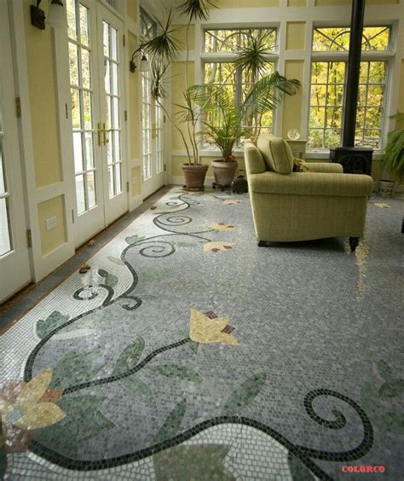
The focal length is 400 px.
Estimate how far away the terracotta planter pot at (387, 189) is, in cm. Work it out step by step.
Edges: (386, 179), (386, 197)
Actual size ~ 26.3 cm
Size in pixels = 197 - 179 = 18 px
Depth = focal length * actual size / size in pixels = 400 * 26.3 / 18 = 584.4 cm
